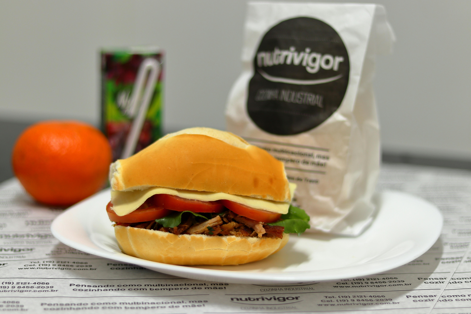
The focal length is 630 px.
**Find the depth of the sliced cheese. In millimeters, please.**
396 millimetres

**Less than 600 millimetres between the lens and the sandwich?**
yes

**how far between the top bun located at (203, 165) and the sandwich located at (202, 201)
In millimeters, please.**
22 millimetres

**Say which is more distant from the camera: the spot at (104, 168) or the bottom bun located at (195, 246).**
the spot at (104, 168)

